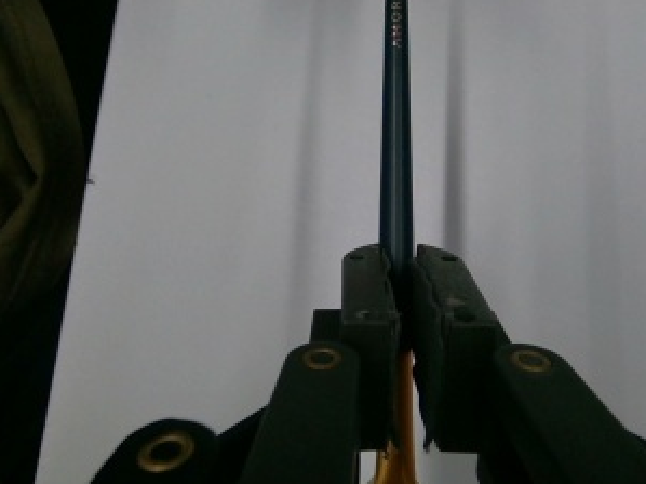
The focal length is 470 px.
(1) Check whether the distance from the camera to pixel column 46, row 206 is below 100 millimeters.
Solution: no
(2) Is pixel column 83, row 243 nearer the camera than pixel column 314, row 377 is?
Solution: no
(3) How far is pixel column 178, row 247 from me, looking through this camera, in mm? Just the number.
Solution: 187
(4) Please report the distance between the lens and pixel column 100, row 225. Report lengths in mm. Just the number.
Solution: 191
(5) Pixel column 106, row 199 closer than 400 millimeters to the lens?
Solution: yes
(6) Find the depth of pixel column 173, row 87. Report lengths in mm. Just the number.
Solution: 204
